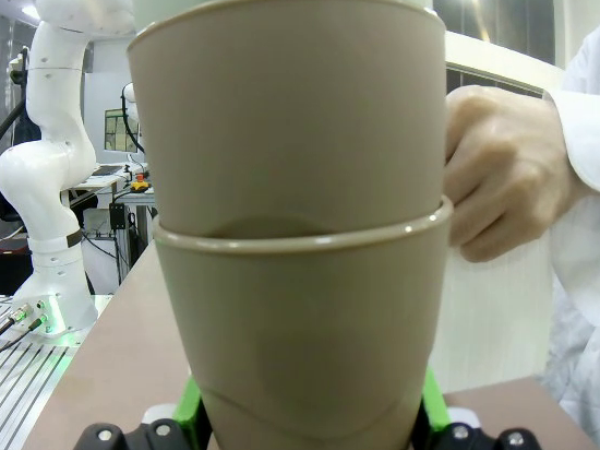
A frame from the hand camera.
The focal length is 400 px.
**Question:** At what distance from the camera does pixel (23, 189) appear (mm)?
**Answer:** 593 millimetres

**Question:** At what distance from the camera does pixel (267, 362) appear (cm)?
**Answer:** 7.6 centimetres

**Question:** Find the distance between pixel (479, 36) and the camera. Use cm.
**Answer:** 555.2 centimetres

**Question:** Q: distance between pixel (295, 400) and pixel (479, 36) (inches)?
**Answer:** 276.6 inches

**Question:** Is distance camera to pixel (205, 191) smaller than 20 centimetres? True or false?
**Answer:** true

